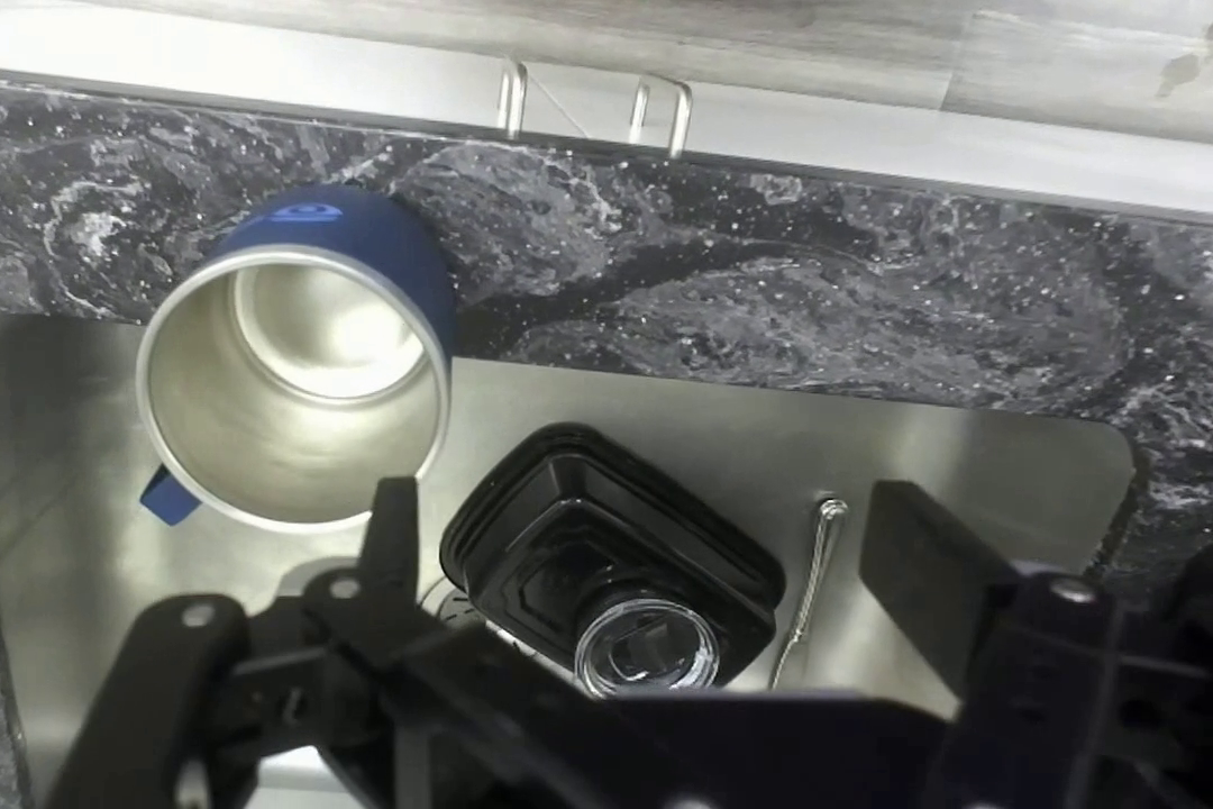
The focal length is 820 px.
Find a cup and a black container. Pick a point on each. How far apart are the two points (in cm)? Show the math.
Cup: pixel (297, 346), depth ≈ 31.7 cm
Black container: pixel (576, 535), depth ≈ 49.4 cm
Offset across the image ≈ 16.0 cm
Depth offset = 49.4 − 31.7 = 17.7 cm
Total distance = √(offset across the image² + depth offset²) = √(16.0² + 17.7²) = 23.9 cm
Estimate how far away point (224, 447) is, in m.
0.271
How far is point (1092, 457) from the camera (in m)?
0.386
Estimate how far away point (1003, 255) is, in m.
0.315
